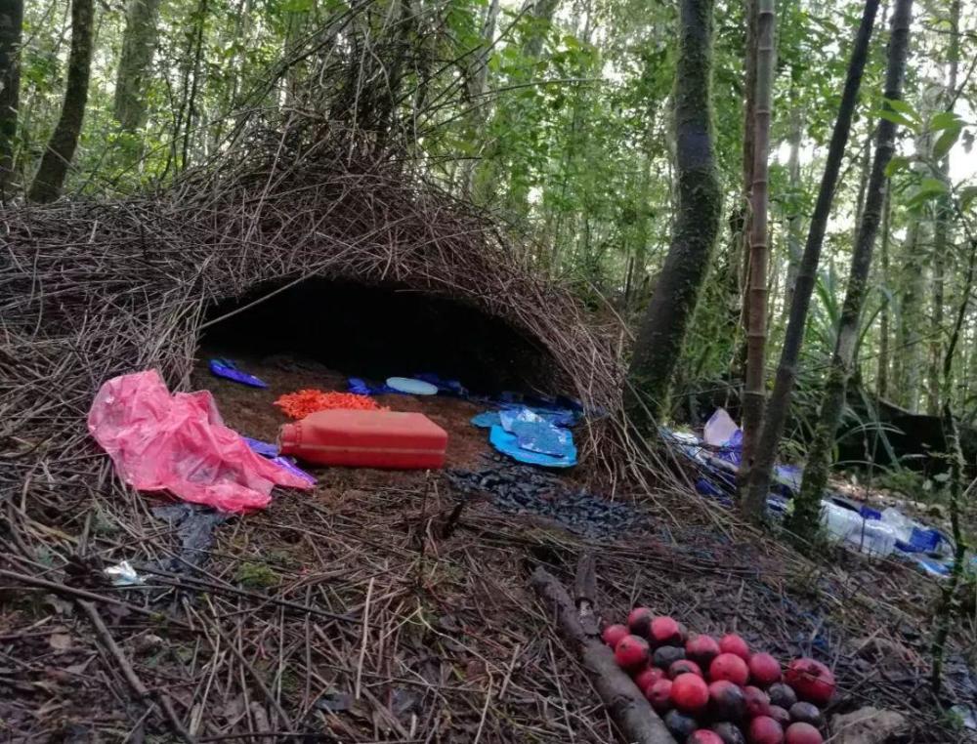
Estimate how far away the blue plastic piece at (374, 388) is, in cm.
505.5
